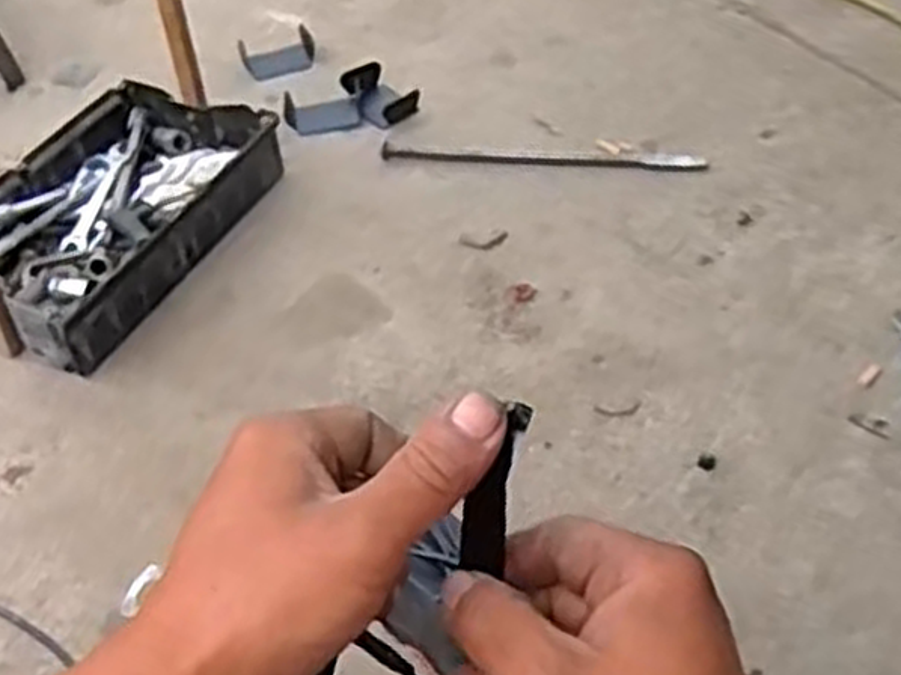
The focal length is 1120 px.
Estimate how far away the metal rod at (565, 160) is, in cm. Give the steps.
Edges: (380, 152), (709, 165)
Actual span: about 34.7 cm
Span in the image = sqrt((709 - 380)^2 + (165 - 152)^2) = 329 px
Depth = focal length * actual span / span in the image = 1120 * 34.7 / 329 = 118.1 cm
